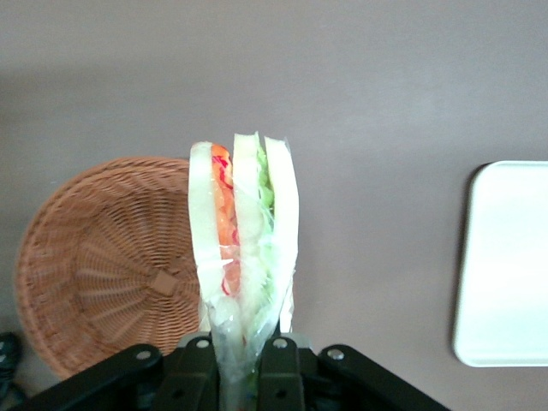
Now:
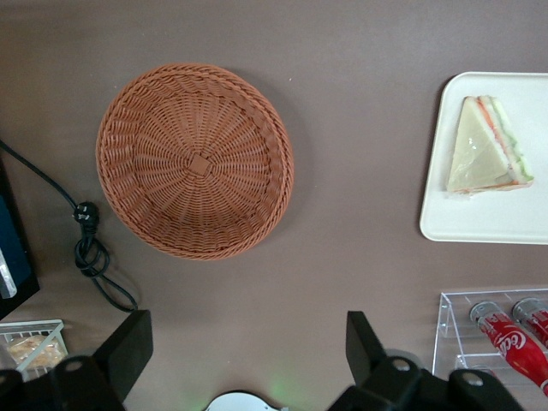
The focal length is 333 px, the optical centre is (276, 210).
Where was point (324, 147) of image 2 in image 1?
[329, 253]
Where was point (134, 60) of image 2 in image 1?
[79, 149]
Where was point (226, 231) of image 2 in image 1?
hidden
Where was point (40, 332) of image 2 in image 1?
out of view
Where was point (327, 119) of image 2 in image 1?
[331, 219]
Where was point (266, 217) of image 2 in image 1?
hidden
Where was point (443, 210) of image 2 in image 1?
[483, 326]
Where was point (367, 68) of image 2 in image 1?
[379, 157]
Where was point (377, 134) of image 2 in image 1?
[394, 236]
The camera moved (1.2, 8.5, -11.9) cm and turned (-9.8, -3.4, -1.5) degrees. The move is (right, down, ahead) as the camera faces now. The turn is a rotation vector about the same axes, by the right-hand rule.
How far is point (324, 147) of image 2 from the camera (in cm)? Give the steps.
Same point in image 1: (329, 253)
Lens distortion: small
Without the rotation = (329, 253) rotated by (9.8, 3.4, 1.5) degrees = (349, 198)
Shift in y = 198 - 147 = 51 px
Pixels from centre = 198 - 210 = -12 px
Depth = (focal length · move down - pixels from centre · move ahead) / shift = (333 · 8.5 - (-12) · (-11.9)) / 51 = (2830.5 - 142.8) / 51 = 2687.7 / 51 = 52.7 cm
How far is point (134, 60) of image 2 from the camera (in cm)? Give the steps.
Same point in image 1: (79, 149)
Lens distortion: small
Without the rotation = (79, 149) rotated by (9.8, 3.4, 1.5) degrees = (99, 86)
Shift in x = 99 - 134 = -35 px
Pixels from centre = 99 - 276 = -177 px
Depth = (focal length · move right - pixels from centre · move ahead) / shift = (333 · 1.2 - (-177) · (-11.9)) / (-35) = (399.6 - 2106.3) / (-35) = -1706.7 / (-35) = 48.8 cm
